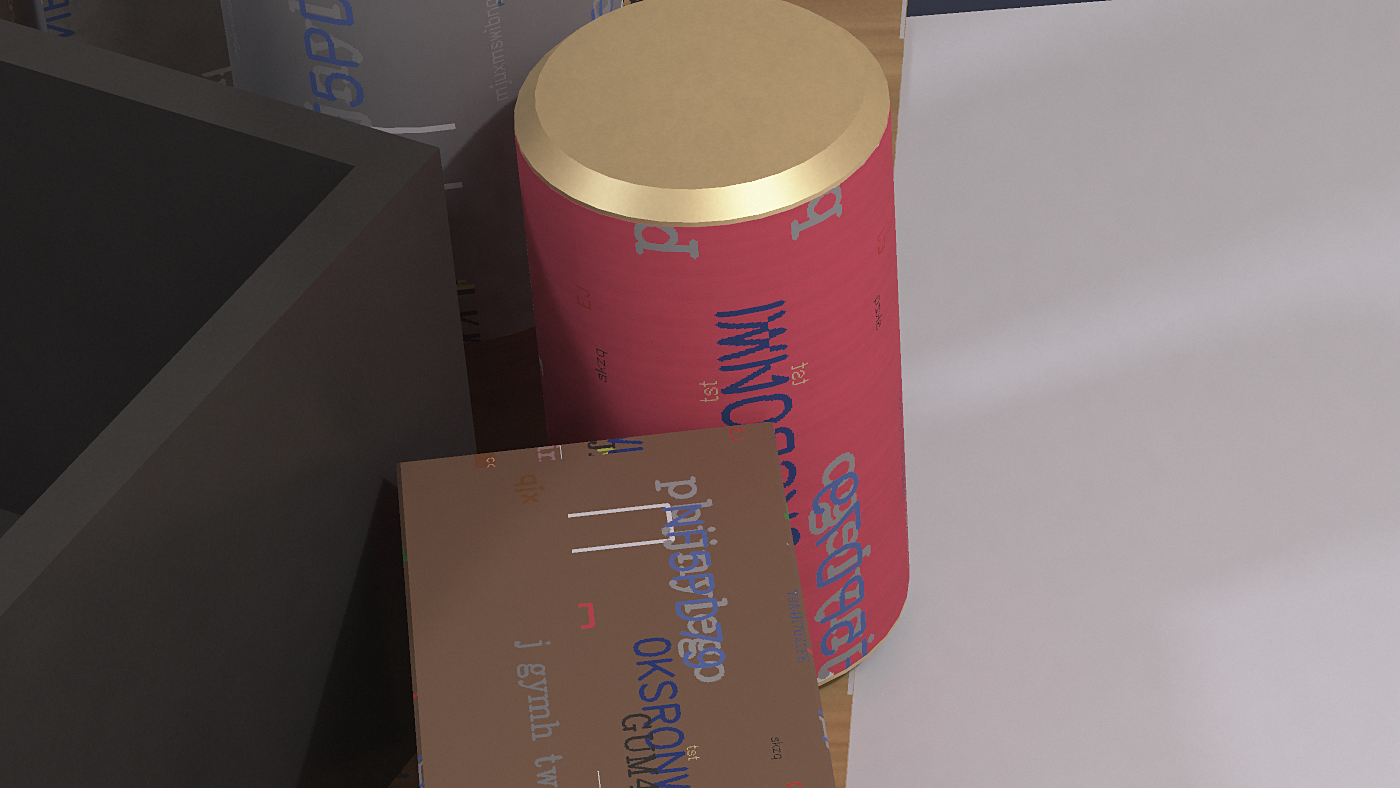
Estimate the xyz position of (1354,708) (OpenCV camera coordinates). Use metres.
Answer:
(0.121, 0.058, 0.829)

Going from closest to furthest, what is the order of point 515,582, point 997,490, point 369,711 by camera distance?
point 515,582 < point 369,711 < point 997,490

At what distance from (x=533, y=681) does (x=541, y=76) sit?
11.3cm

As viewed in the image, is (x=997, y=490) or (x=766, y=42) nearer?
(x=766, y=42)

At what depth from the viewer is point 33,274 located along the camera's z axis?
836 mm

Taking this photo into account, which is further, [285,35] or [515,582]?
[285,35]

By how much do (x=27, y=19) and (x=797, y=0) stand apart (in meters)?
0.182

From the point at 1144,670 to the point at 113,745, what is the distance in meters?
0.210

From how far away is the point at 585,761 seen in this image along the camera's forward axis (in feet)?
2.377

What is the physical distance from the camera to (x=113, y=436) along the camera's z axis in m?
0.721

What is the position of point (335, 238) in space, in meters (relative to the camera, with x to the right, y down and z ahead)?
(-0.062, -0.026, 0.757)

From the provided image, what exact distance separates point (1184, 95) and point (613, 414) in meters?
0.230

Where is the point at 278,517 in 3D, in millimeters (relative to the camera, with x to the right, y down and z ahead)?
(-72, 21, 760)

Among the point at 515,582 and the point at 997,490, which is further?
the point at 997,490

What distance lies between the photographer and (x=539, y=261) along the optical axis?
2.584 ft

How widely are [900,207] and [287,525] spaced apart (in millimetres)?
228

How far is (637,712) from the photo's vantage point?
0.732 metres

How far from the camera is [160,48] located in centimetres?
90.8

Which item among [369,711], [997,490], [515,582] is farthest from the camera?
[997,490]

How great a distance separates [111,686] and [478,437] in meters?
0.163

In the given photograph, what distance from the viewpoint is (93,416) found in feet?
2.801

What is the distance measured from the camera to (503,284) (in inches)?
33.57

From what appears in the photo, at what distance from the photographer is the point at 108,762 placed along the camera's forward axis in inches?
28.82
